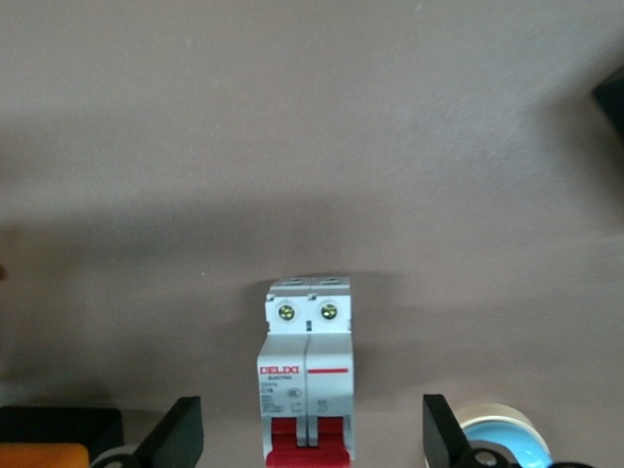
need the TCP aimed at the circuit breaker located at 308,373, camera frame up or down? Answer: Up
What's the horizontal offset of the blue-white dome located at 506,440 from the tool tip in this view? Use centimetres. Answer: 9.4 centimeters right
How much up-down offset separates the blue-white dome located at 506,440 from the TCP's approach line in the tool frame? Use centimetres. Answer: 3.5 centimeters down
